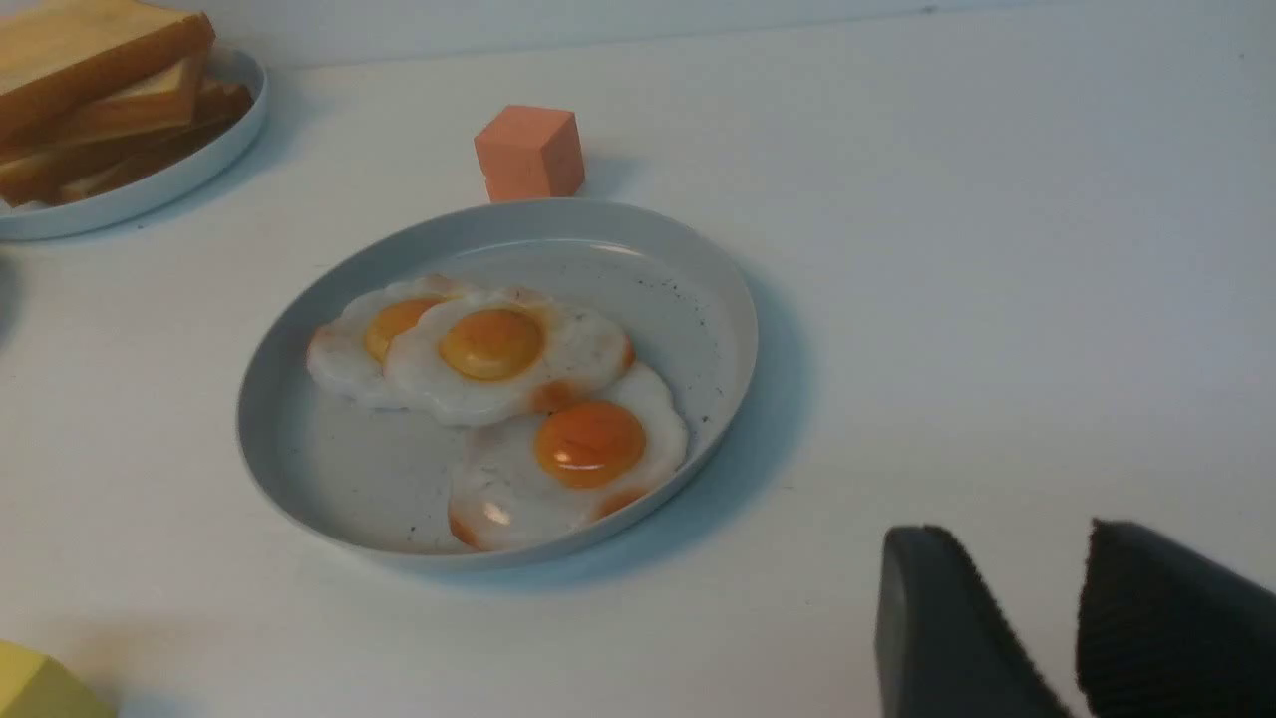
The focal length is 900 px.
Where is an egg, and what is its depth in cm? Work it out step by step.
Pixel: (493, 344)
Edge pixels: (387, 378), (620, 327)
Apparent size = sqrt((620 - 387)^2 + (378 - 327)^2) = 239 px
Actual size: about 8.9 cm
Distance = focal length * actual size / apparent size = 900 * 8.9 / 239 = 33.5 cm
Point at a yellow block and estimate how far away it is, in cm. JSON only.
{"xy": [40, 688], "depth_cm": 23.5}
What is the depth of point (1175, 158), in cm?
39.6
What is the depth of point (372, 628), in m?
0.27
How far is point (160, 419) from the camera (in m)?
0.35
